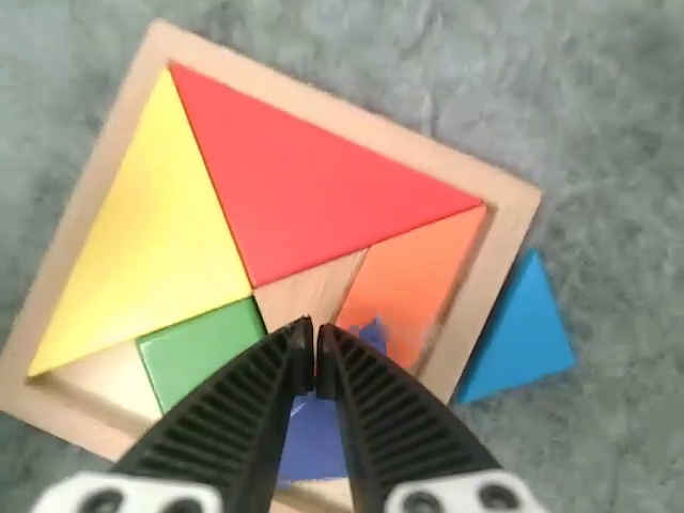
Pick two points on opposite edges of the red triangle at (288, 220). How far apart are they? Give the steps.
Real size ≈ 4.7 cm
Endpoints: (260, 284), (327, 133)
Size in pixels = sqrt((327 - 260)^2 + (284 - 133)^2) = 165 px
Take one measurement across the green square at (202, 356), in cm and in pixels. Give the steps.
Real size ≈ 3.5 cm
Endpoints: (147, 377), (264, 333)
Size in pixels = sqrt((264 - 147)^2 + (377 - 333)^2) = 125 px
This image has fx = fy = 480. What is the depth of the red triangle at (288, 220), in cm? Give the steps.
Distance = focal length * real size / size in pixels = 480 * 4.7 / 165 = 13.7 cm
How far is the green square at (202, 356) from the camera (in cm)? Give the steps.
Distance = focal length * real size / size in pixels = 480 * 3.5 / 125 = 13.4 cm
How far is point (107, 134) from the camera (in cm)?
13.9
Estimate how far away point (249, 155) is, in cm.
13.6
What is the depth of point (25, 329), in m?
0.139
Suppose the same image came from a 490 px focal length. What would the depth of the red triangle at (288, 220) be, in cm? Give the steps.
Distance = focal length * real size / size in pixels = 490 * 4.7 / 165 = 14.0 cm
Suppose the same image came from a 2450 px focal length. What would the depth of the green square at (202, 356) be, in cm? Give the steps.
Distance = focal length * real size / size in pixels = 2450 * 3.5 / 125 = 68.6 cm
